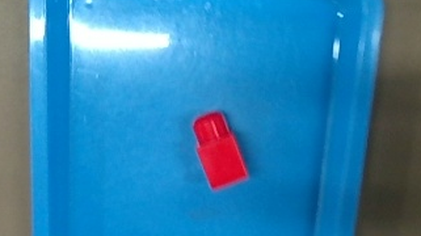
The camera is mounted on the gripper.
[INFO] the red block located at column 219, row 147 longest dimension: 5.9 cm
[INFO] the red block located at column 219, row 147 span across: 3.2 cm
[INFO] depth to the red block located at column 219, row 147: 39.2 cm
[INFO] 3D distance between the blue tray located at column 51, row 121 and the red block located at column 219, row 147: 13.6 cm
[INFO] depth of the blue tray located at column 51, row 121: 40.5 cm
